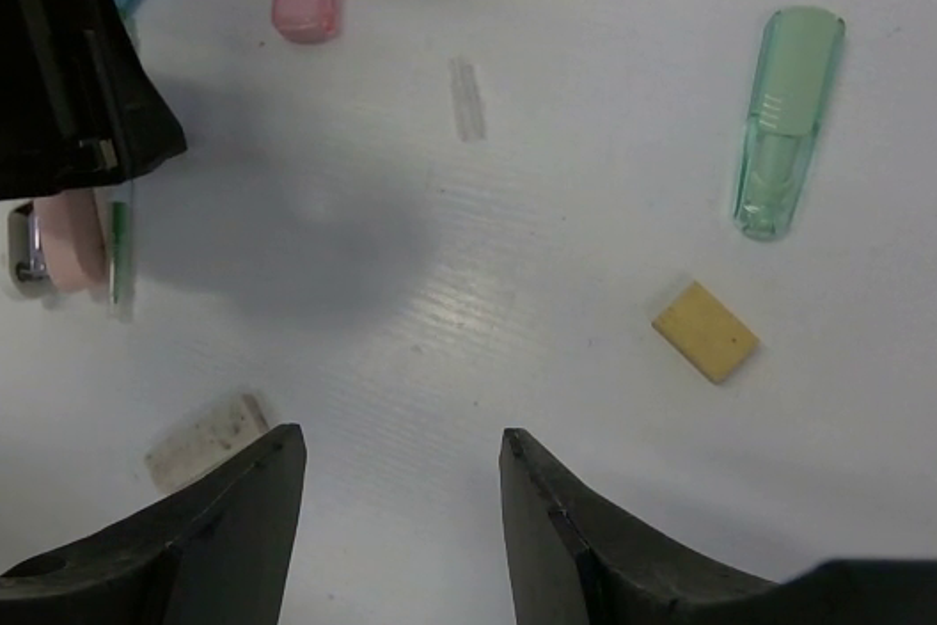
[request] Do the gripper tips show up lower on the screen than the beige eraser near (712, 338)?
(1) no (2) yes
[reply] (2)
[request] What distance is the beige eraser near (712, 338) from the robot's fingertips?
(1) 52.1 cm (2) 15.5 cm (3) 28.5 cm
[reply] (2)
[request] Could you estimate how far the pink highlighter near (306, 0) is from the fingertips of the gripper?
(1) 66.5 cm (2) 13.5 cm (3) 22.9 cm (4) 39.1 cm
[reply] (3)
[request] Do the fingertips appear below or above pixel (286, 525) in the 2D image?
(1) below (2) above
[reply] (2)
